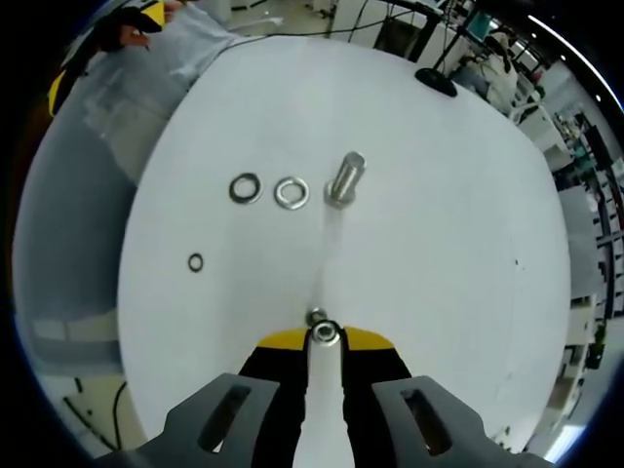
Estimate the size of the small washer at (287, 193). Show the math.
Actual size ≈ 3.5 cm
Endpoints: (274, 193), (308, 193)
Size in the image = 308 − 274 = 34 px
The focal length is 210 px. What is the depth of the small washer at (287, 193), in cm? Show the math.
Distance = focal length × actual size ÷ size in the image = 210 × 3.5 ÷ 34 = 21.6 cm
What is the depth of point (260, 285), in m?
0.183
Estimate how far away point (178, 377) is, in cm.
14.5
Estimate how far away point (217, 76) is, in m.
0.243
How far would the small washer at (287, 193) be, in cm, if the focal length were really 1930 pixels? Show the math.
Distance = focal length × actual size ÷ size in the image = 1930 × 3.5 ÷ 34 = 198.7 cm
